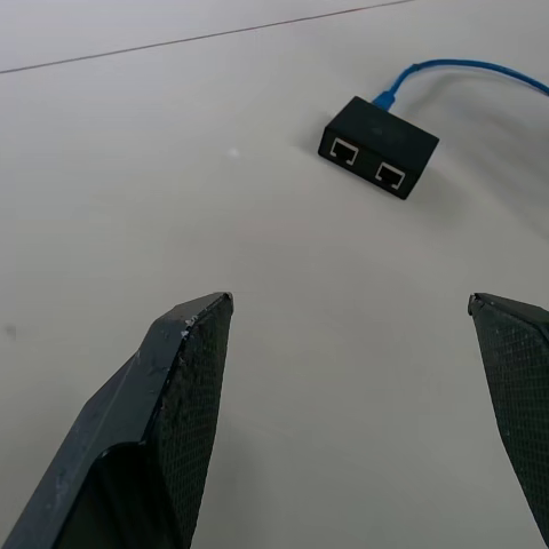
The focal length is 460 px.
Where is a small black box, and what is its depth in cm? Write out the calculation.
Pixel: (373, 143)
Endpoints: (331, 121), (422, 170)
Apparent span = sqrt((422 - 331)**2 + (170 - 121)**2) = 103 px
True span ~ 5.2 cm
Depth = focal length * true span / apparent span = 460 * 5.2 / 103 = 23.2 cm
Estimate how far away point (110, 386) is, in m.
0.064
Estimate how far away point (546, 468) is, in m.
0.070
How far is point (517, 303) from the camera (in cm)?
9.2
